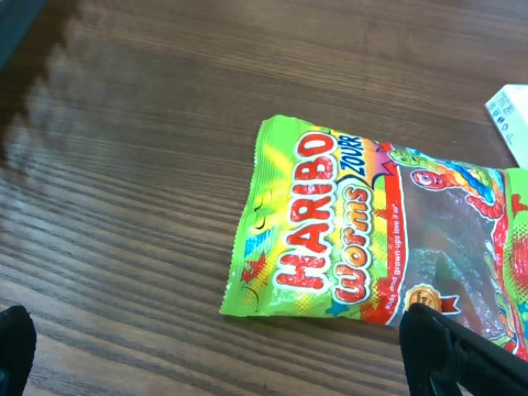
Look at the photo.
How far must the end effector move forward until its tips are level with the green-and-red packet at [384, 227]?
Around 8.9 cm.
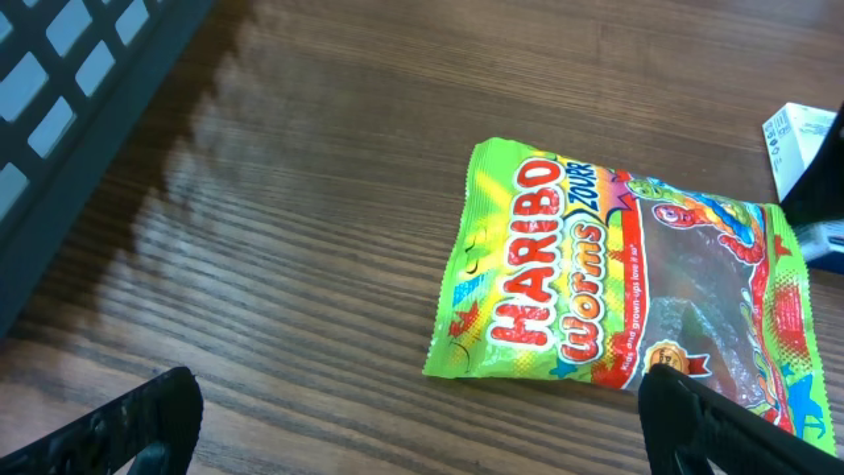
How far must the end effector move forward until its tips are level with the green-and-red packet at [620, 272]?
Around 8.9 cm.
